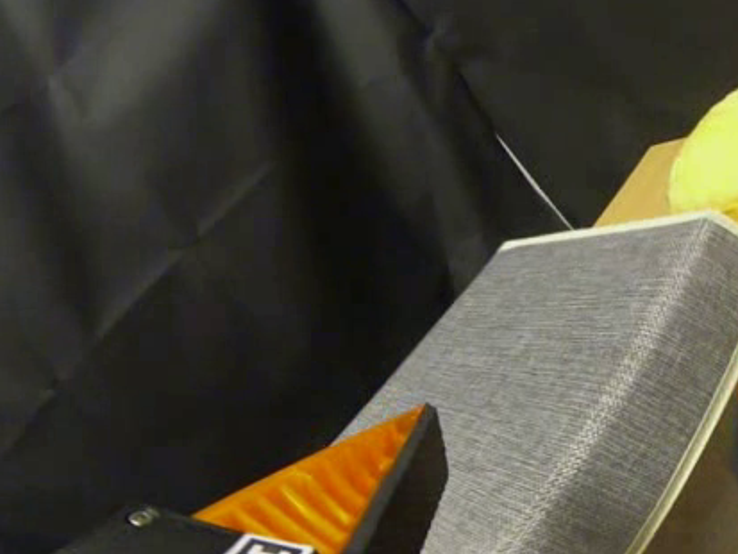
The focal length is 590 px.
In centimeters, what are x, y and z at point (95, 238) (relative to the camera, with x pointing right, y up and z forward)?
(-43.5, 4.2, 84.6)

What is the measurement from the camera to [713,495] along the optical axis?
8.85 inches

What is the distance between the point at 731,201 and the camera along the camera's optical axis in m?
0.412

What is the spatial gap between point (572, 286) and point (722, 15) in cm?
56.0

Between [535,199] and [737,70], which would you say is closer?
[737,70]

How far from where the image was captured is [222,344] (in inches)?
35.24

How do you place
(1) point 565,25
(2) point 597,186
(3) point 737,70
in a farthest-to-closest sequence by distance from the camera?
1. (2) point 597,186
2. (1) point 565,25
3. (3) point 737,70

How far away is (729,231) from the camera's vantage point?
234mm

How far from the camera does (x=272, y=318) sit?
90.8cm

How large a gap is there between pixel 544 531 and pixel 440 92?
0.876 metres

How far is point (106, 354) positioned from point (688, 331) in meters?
0.851

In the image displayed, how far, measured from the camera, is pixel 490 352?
1.016 feet

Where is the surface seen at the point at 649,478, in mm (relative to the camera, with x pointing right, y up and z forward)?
(103, -99, 207)

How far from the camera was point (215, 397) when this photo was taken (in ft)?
2.938

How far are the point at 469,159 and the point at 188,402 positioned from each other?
2.143 ft

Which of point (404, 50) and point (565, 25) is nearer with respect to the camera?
point (565, 25)

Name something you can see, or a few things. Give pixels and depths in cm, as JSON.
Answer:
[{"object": "storage box lid", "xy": [569, 426], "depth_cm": 21.8}]

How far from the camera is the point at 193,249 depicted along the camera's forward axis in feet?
2.889
